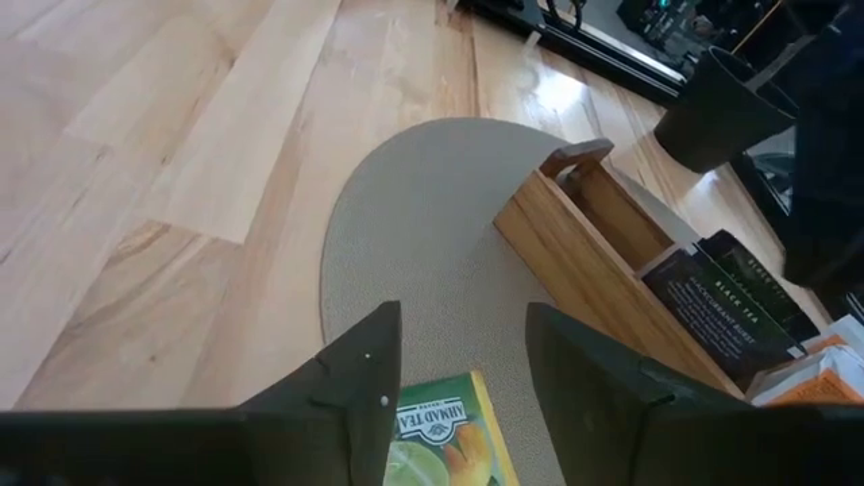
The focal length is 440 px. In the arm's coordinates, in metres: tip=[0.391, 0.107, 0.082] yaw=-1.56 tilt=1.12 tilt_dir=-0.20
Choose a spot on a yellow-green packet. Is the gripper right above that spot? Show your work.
Yellow-green packet: pixel (435, 439)
Where the gripper would land: (361, 436)
Error right in the picture ≈ 0.029 m
Error up in the picture ≈ 0.000 m
Picture right, in the arm's axes = (cos(yaw), sin(yaw)) = (cos(-1.56), sin(-1.56)) = (0.011, -1.000)
Picture up, in the arm's axes = (-sin(yaw), cos(yaw)) = (1.000, 0.011)
Move = error right * picture right + error up * picture up = 0.029 * (0.011, -1.000) + 0.000 * (1.000, 0.011) = (0.000, -0.029) m
Target = tip + move = (0.391, 0.107) + (0.000, -0.029) = (0.391, 0.078) m
Distance to move = sqrt(0.000^2 + (-0.029)^2) = 0.029 m
Lined up (within 0.02 m)? 0.029 >= 0.02, so no
